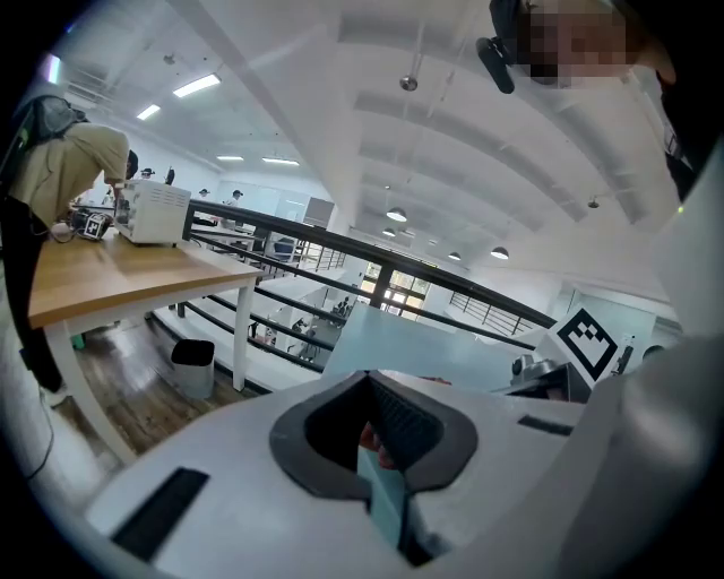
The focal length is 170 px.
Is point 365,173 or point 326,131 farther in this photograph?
point 365,173

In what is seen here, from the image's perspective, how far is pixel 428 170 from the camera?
369.5cm

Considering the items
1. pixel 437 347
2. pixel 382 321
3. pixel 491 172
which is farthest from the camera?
pixel 491 172

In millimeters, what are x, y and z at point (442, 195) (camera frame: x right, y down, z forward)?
(2273, -2645, 4325)

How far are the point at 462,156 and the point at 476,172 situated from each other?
55.1 centimetres

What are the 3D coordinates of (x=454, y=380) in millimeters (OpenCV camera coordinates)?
(208, 218, 338)

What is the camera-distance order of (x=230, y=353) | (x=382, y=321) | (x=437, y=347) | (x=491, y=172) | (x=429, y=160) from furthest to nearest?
(x=429, y=160) > (x=491, y=172) > (x=230, y=353) > (x=382, y=321) > (x=437, y=347)

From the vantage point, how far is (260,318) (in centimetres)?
91.7

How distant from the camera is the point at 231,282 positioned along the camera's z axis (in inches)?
22.24

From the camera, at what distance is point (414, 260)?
81.7cm

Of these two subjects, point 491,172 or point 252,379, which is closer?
point 252,379

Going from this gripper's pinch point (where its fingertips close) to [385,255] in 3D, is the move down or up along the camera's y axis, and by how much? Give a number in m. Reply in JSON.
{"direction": "up", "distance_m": 0.205}

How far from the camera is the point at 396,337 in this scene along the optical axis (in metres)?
0.500

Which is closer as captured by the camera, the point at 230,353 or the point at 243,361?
the point at 243,361

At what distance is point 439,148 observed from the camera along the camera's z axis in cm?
292.8

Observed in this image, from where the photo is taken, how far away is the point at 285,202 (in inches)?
194.65

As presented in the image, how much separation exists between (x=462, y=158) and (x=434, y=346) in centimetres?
429.0

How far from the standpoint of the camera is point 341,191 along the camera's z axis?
14.212 feet

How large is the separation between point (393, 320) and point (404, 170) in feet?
15.711

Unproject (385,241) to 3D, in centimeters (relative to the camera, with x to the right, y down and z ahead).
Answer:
(98.6, -210.8, 775.9)

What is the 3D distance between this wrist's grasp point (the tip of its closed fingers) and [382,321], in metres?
0.499

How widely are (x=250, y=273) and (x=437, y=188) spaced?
5.096m

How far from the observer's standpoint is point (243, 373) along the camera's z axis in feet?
2.659

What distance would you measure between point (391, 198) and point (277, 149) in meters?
3.842

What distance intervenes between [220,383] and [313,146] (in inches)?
120.97

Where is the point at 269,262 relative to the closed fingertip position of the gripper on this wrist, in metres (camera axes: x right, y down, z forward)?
(-0.521, -0.183, 0.747)

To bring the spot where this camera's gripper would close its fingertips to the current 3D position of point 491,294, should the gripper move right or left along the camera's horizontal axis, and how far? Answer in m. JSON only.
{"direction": "right", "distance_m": 0.688}
